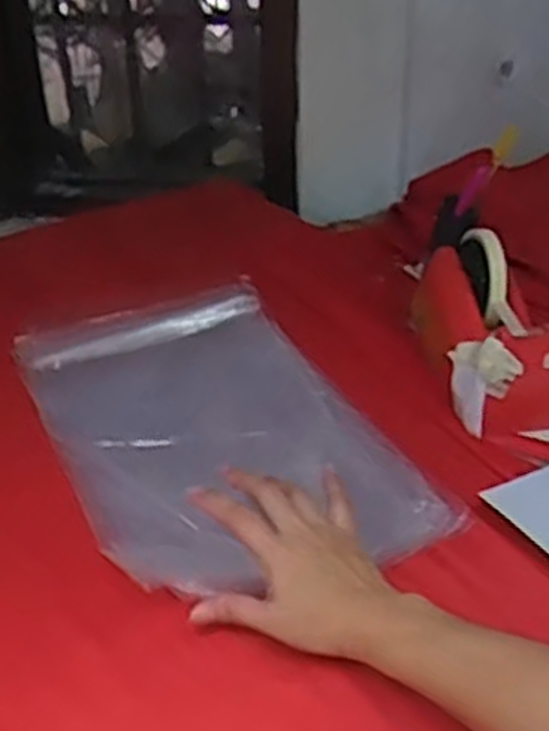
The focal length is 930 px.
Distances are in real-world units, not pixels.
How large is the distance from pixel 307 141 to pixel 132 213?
0.282 metres

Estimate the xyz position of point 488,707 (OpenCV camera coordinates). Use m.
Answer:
(0.117, 0.187, 0.495)

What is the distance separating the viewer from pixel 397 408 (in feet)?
2.642

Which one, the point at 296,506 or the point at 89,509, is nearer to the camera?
the point at 296,506

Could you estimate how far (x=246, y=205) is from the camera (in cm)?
114.5

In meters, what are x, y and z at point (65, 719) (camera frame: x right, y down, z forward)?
(-0.129, 0.218, 0.547)

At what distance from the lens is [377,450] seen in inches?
29.90

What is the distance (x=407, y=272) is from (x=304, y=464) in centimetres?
36.9

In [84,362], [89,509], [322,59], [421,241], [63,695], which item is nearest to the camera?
[63,695]

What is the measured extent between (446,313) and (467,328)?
32 mm

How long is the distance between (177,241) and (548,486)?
523 millimetres

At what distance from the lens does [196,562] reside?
0.633 meters

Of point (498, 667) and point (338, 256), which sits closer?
point (498, 667)

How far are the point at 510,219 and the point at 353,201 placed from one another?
1.124 ft

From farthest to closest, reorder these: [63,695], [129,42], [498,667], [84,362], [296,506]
[129,42] → [84,362] → [296,506] → [63,695] → [498,667]

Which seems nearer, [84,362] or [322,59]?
[84,362]

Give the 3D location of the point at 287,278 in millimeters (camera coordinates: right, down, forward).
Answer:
(14, -89, 980)

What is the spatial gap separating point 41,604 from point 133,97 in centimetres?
107.4

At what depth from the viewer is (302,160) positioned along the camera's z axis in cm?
126.1

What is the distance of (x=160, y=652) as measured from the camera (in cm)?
57.5

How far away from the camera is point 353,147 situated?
1197 millimetres

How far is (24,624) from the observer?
2.021 feet

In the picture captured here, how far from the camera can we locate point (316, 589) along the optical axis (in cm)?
56.7
